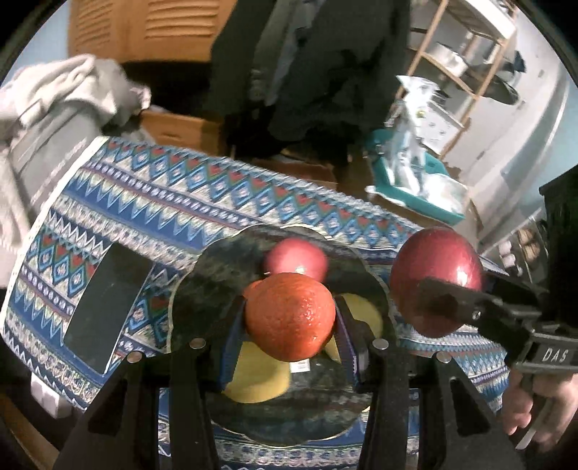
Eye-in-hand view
Seen from the camera, which is farther off, the small red apple at pixel (x=296, y=257) or pixel (x=239, y=333)?
a. pixel (x=239, y=333)
b. the small red apple at pixel (x=296, y=257)
b
Tell which is farther away: the teal bin at pixel (x=415, y=184) or the dark scalloped plate at pixel (x=202, y=289).
a. the teal bin
b. the dark scalloped plate
a
What depth does the camera see pixel (x=349, y=345) at?
a. 5.0 inches
b. 3.1 inches
b
How far from the camera would you say pixel (x=234, y=407) is?
a. 7.1 inches
b. 10.0 inches
c. 14.1 inches
d. 5.0 inches
a
